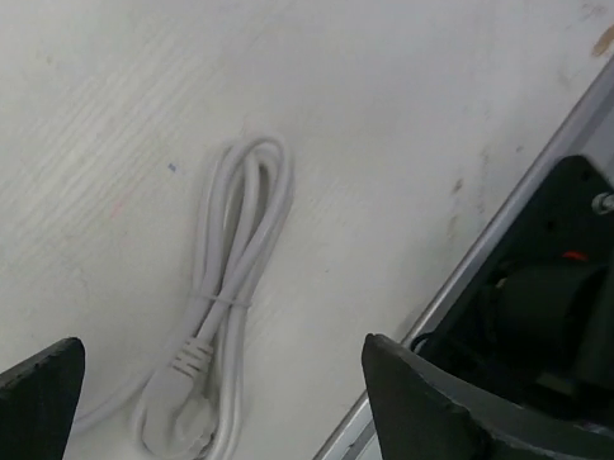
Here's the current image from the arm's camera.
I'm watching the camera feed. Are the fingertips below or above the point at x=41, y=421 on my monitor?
Above

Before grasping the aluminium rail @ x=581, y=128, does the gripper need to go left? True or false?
False

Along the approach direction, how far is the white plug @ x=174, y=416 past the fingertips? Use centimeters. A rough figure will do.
~3 centimeters

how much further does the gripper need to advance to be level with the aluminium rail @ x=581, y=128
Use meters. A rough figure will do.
~0.18 meters

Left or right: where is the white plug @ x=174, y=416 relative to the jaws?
Left

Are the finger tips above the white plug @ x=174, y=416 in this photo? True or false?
True

